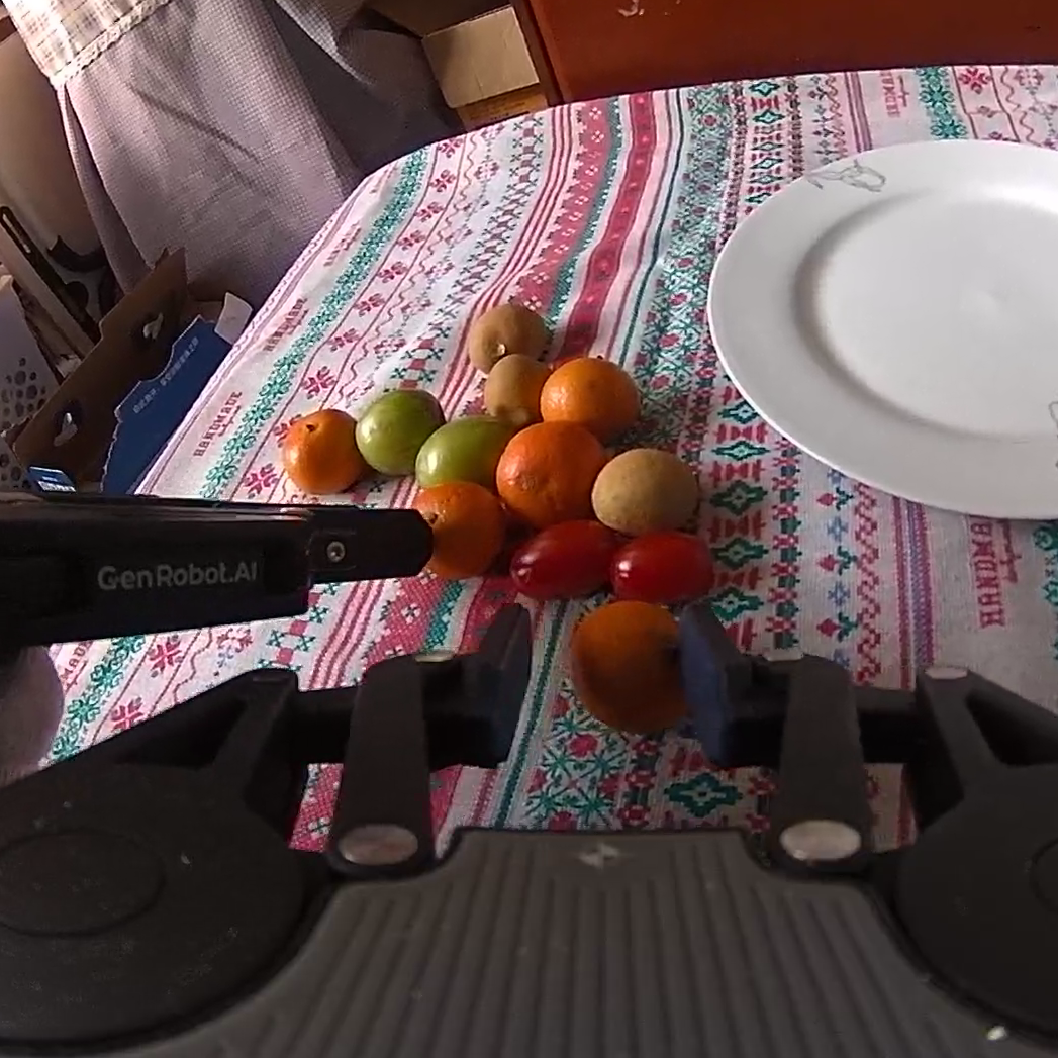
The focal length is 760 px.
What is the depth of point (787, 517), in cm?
20.8
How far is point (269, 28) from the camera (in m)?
0.492
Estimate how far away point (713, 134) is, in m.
0.383
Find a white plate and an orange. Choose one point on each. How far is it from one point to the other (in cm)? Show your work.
White plate: pixel (998, 329), depth ≈ 22.9 cm
Orange: pixel (549, 466), depth ≈ 21.8 cm
Gap in the image plane ≈ 15.8 cm
Depth gap = 22.9 − 21.8 = 1.1 cm
Distance = √(gap in the image plane² + depth gap²) = √(15.8² + 1.1²) = 15.8 cm
